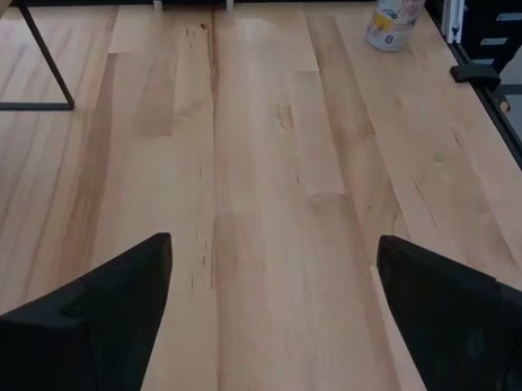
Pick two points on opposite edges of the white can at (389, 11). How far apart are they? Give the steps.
Real span ≈ 5.2 cm
Opposite edges: (375, 7), (415, 20)
Span in pixels = √((415 - 375)² + (20 - 7)²) = 42 px
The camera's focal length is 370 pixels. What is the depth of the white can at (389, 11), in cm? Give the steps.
Distance from the camera = focal length · real span / span in pixels = 370 · 5.2 / 42 = 45.8 cm
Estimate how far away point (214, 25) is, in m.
0.524
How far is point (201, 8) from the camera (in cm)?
54.7
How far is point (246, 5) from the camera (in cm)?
55.6
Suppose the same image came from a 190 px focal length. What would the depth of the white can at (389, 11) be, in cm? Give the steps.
Distance from the camera = focal length · real span / span in pixels = 190 · 5.2 / 42 = 23.5 cm
